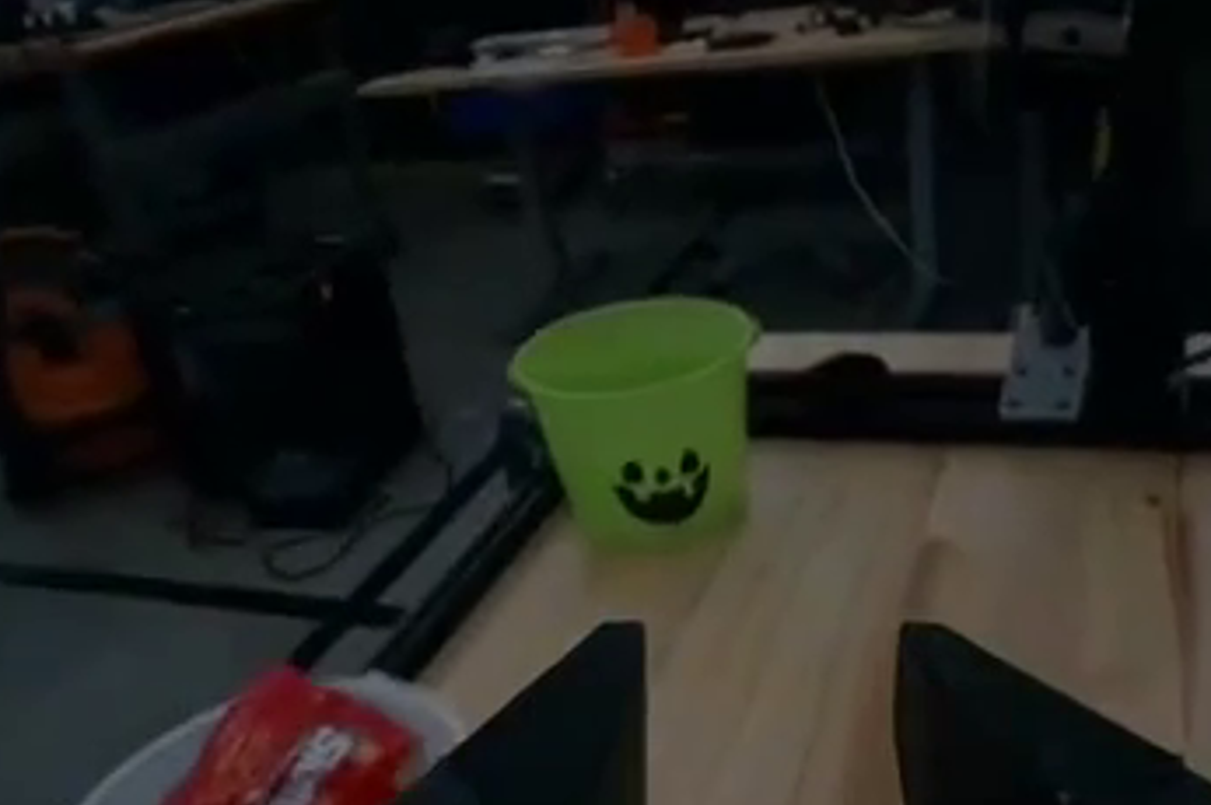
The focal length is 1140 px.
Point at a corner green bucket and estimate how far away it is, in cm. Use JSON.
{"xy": [680, 442], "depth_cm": 66.2}
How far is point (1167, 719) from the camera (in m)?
0.510
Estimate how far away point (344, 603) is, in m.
2.235
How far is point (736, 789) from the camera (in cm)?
51.1
